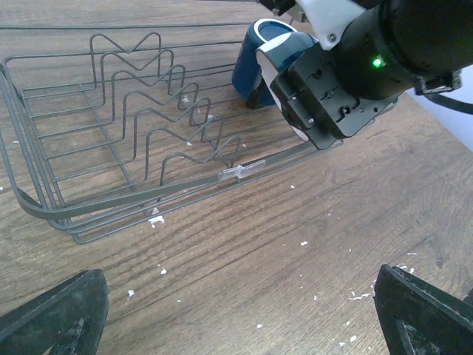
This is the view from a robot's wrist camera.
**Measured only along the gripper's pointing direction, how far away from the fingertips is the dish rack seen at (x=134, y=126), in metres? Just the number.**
0.286

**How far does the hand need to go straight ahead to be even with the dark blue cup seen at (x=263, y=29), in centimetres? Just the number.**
36.0

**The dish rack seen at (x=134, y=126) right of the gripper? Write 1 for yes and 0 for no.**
0

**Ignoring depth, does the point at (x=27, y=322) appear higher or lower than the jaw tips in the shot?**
lower

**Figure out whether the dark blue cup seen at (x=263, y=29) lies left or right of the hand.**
right

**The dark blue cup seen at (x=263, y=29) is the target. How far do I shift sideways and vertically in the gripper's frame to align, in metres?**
right: 0.031, then up: 0.092

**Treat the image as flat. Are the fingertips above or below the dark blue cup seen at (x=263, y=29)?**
below

